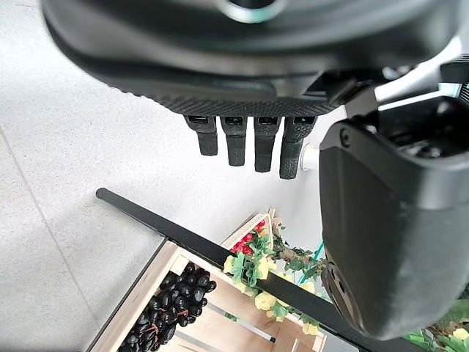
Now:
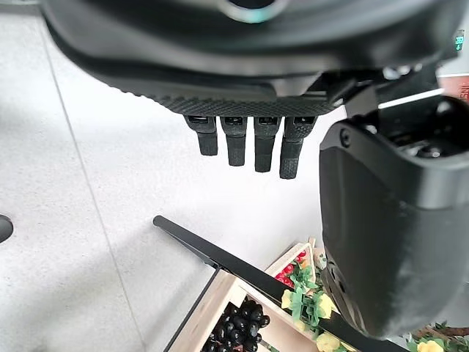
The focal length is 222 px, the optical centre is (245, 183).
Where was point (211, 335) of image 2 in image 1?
[152, 303]
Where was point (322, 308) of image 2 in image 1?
[260, 270]
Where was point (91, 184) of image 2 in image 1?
[14, 151]
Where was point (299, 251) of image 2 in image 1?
[258, 221]
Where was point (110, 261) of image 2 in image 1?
[47, 237]
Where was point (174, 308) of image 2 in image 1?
[128, 281]
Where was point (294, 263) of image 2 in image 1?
[253, 232]
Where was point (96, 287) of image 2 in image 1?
[33, 264]
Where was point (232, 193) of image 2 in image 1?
[188, 165]
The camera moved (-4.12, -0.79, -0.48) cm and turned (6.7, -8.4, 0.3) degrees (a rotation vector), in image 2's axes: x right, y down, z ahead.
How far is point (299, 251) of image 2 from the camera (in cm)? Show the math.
In image 1: (258, 221)
Lens distortion: small
Corrected for the turn = (258, 221) rotated by (-6.7, 8.4, -0.3) degrees = (292, 249)
Parallax in x = 292 − 299 = -7 px, too small to triangulate
Estimated depth ≈ 133.0 cm
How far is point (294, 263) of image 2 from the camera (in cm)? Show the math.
In image 1: (253, 232)
Lens distortion: small
Corrected for the turn = (253, 232) rotated by (-6.7, 8.4, -0.3) degrees = (287, 261)
Parallax in x = 287 − 294 = -7 px, too small to triangulate
Estimated depth ≈ 126.6 cm
